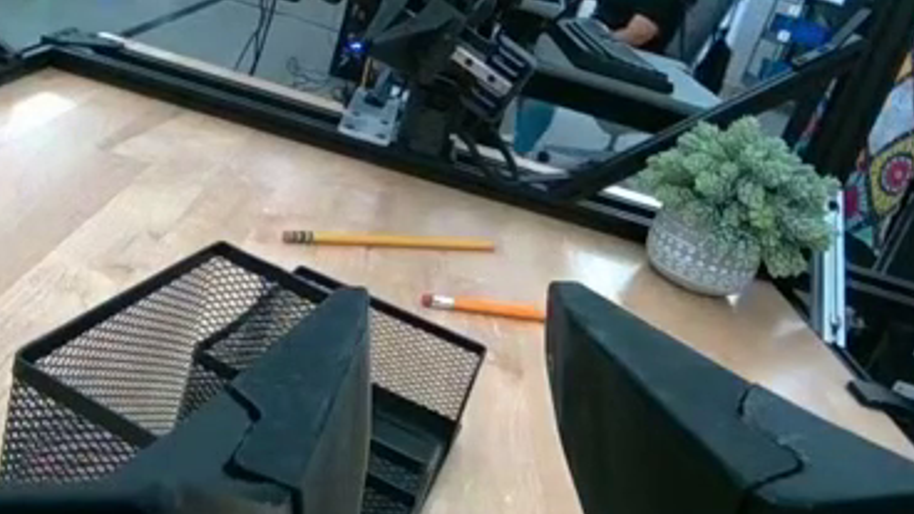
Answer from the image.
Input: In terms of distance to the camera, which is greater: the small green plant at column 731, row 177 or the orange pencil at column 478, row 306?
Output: Looks like the small green plant.
